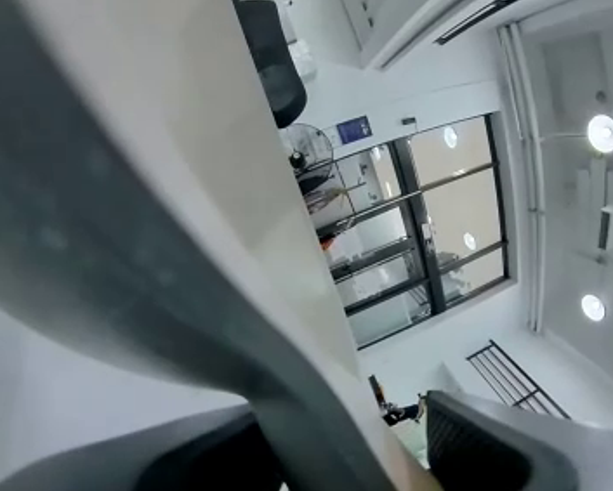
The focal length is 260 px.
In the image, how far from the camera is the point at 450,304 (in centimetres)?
484.6

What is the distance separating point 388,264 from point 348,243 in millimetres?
858

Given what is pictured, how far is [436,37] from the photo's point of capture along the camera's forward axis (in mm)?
2109

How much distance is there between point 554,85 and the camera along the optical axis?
2.729 meters

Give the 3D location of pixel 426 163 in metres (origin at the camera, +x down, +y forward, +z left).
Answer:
(-1.372, 3.929, -1.897)

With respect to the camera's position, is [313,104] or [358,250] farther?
[358,250]

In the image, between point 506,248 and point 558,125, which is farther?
point 506,248

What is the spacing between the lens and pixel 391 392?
495.5 cm

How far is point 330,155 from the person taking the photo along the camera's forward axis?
11.122ft

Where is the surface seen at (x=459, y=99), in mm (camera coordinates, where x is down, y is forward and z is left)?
(-2313, 3368, -2225)

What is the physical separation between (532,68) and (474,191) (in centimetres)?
235.6

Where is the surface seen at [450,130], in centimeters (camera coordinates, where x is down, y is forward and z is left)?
(-196.2, 378.9, -229.3)

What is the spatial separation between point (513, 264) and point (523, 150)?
2402 mm

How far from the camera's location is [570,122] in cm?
270.3

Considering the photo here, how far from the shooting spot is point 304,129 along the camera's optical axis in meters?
3.244

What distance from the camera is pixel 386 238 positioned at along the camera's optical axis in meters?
4.293

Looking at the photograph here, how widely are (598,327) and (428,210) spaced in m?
4.105

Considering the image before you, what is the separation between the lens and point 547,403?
298.5 centimetres

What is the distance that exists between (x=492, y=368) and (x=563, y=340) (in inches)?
72.72

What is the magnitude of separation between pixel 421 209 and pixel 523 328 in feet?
13.234

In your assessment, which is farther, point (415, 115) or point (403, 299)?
point (403, 299)
